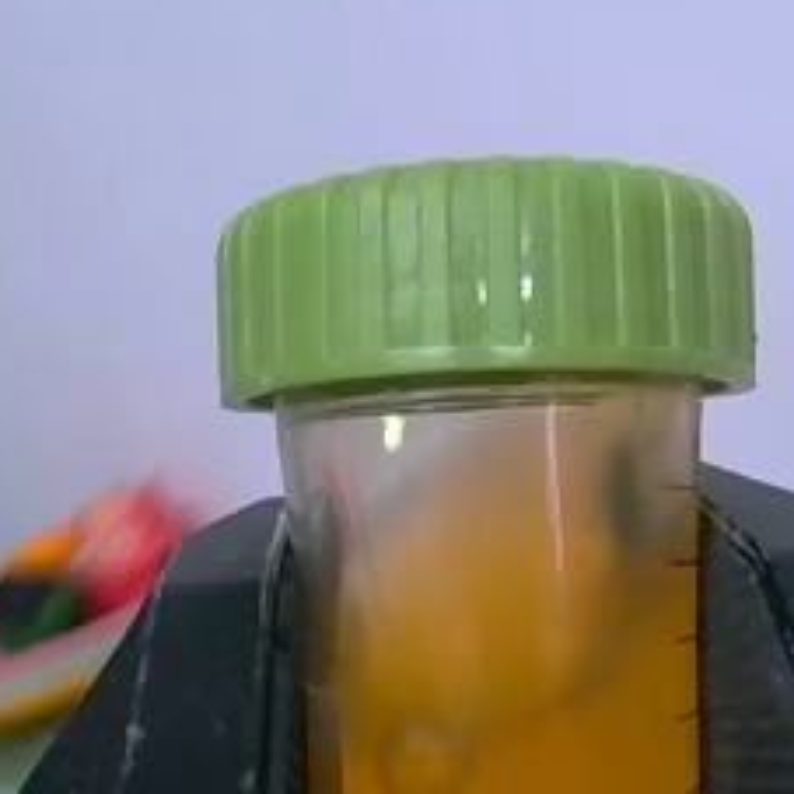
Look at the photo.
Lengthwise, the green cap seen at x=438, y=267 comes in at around 3.3cm.
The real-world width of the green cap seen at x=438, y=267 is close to 1.2cm.
